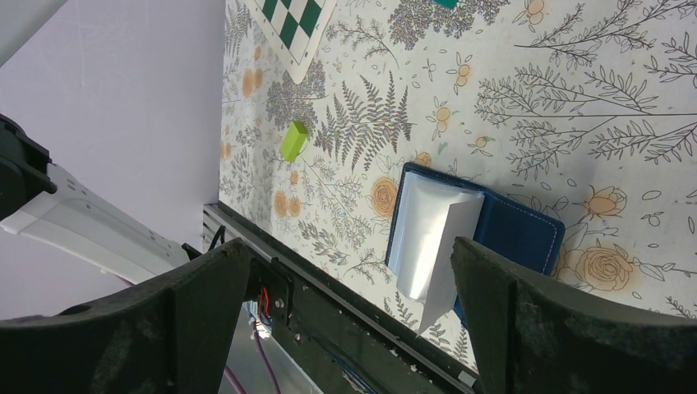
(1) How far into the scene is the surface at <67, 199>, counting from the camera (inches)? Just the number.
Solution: 12.9
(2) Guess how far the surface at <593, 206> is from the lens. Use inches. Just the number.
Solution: 8.3
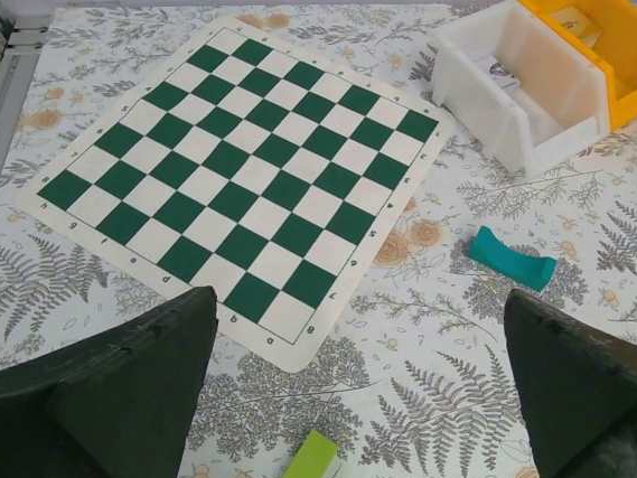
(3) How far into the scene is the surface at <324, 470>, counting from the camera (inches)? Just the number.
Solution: 13.9
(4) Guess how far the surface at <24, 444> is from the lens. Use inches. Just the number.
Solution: 2.7
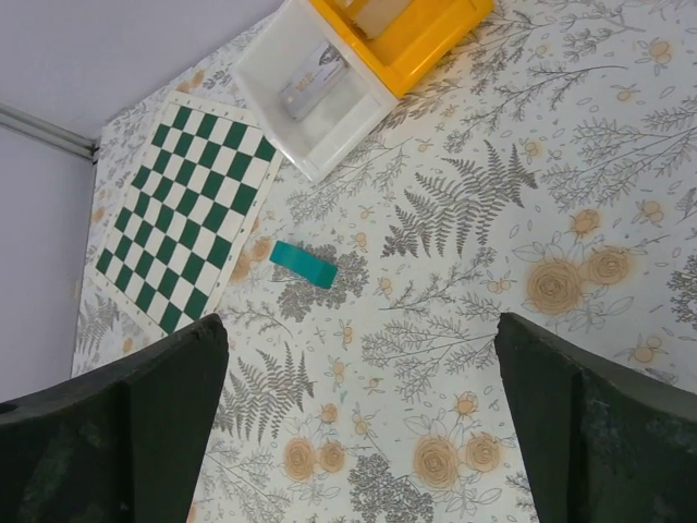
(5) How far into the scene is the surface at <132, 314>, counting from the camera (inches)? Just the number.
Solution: 27.1
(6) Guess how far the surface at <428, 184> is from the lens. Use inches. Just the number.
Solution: 17.7
